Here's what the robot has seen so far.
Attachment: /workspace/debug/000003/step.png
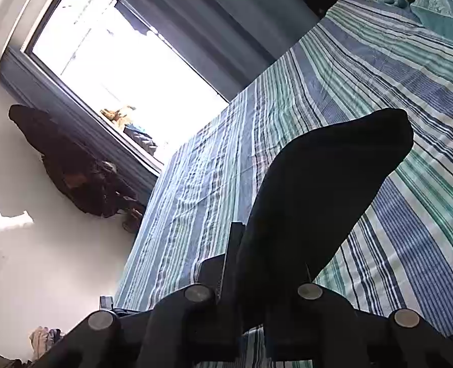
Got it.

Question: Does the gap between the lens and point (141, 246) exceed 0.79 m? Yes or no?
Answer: Yes

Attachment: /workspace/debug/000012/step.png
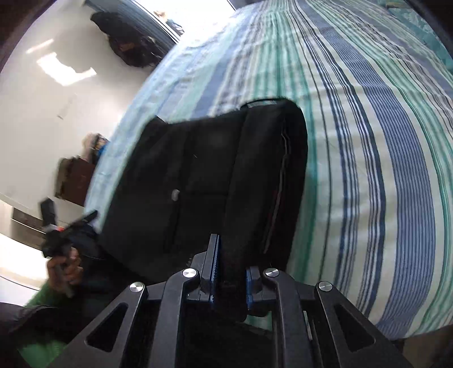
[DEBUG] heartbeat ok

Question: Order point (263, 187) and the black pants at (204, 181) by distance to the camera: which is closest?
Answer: point (263, 187)

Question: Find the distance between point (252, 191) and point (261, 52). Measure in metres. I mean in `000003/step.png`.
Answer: 1.79

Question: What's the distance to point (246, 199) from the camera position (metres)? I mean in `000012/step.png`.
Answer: 0.12

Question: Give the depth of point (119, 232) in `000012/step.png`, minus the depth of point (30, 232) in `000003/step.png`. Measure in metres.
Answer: -1.95

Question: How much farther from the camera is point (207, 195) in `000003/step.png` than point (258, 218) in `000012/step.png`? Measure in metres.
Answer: 0.95

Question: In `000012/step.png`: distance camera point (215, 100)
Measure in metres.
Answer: 0.31

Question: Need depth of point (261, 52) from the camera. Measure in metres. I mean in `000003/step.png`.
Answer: 2.27

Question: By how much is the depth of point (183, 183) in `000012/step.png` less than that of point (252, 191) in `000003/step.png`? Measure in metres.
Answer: 0.65

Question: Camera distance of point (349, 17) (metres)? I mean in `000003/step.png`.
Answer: 1.09

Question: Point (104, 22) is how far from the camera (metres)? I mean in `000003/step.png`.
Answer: 2.93

